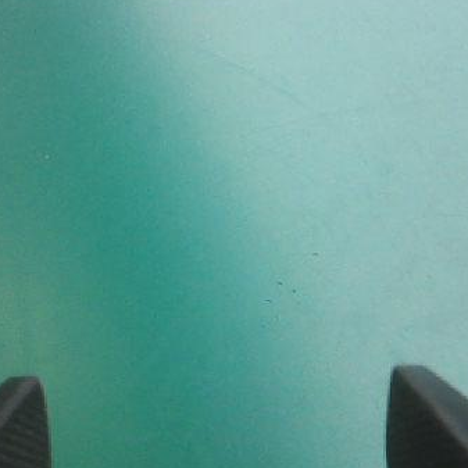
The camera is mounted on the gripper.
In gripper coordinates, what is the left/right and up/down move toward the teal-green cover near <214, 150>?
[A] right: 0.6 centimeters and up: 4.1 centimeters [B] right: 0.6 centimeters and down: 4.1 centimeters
B
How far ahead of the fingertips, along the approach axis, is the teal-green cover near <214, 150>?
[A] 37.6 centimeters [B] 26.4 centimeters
A
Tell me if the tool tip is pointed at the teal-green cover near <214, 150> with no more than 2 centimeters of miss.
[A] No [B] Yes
A
